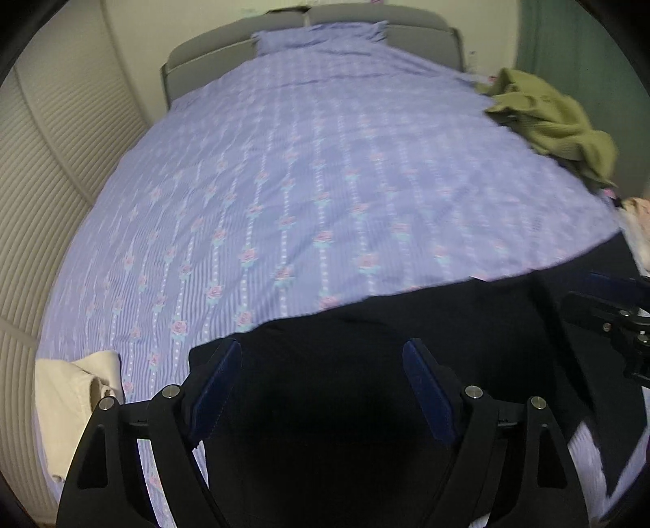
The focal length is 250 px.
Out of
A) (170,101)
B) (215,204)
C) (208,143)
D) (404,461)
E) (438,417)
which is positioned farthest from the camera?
(170,101)

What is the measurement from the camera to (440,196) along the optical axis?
338mm

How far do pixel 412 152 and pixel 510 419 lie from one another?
0.45 meters

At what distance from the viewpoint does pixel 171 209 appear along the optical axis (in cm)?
39.2

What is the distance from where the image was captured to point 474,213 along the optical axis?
317 mm

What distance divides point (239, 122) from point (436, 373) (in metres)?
0.71

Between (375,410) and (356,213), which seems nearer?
(375,410)

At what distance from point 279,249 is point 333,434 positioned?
22.0 centimetres

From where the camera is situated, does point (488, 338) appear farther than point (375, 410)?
Yes

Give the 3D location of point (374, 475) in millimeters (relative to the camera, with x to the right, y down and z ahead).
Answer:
(45, 171, 162)

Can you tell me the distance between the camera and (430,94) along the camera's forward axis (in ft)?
2.01

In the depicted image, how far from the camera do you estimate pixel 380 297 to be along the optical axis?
0.25m

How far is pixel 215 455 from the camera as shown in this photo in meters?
0.18

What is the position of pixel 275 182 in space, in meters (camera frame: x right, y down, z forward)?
(-0.075, -0.152, 0.382)

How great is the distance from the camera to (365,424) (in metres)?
0.19

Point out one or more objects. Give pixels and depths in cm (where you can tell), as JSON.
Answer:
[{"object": "folded cream garment", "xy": [68, 398]}, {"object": "black pants", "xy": [365, 345], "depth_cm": 22.3}, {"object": "bed", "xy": [325, 162], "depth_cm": 39.4}]

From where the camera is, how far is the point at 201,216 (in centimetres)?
36.6

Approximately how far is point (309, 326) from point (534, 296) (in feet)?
0.93
